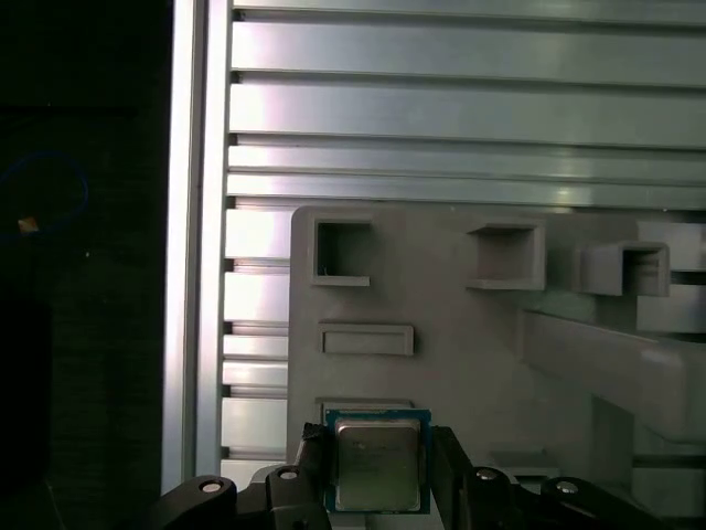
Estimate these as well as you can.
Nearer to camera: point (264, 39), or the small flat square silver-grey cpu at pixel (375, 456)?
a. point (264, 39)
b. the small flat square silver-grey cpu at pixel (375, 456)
b
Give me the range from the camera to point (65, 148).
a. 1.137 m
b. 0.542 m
a
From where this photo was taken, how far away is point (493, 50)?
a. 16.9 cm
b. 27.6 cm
b
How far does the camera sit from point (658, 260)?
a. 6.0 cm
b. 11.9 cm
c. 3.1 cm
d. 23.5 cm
d
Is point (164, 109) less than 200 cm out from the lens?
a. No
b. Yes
b
